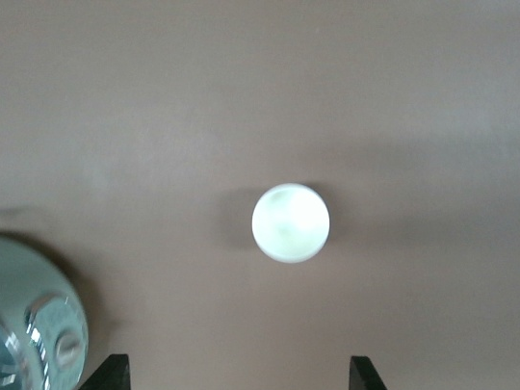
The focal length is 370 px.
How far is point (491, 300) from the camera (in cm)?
47.2
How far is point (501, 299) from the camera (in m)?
0.47
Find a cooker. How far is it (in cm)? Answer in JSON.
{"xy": [5, 326], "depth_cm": 35.3}
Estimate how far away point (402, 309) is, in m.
0.48
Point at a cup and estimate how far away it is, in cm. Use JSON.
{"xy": [291, 221], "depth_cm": 38.2}
